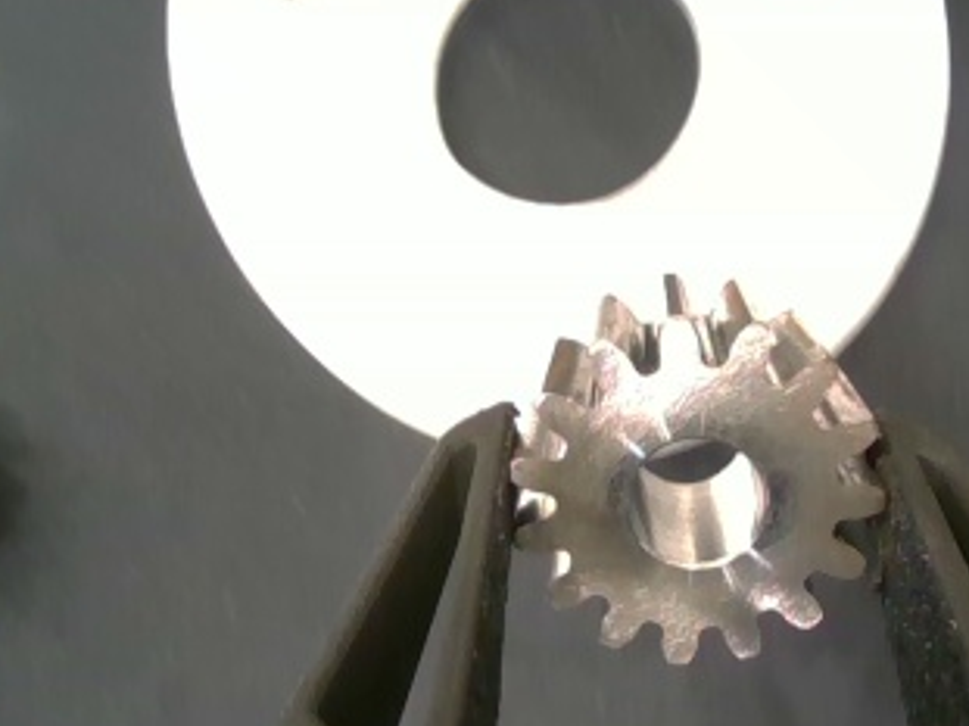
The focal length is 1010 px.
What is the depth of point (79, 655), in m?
0.205
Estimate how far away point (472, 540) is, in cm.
9.5
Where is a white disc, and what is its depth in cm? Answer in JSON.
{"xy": [325, 194], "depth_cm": 18.4}
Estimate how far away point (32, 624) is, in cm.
20.4
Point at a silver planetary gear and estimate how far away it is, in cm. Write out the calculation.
Pixel: (696, 506)
Edge pixels: (526, 426), (866, 517)
Size in pixels = sqrt((866 - 526)^2 + (517 - 426)^2) = 352 px
Real size ≈ 3.9 cm
Depth = focal length * real size / size in pixels = 1010 * 3.9 / 352 = 11.2 cm
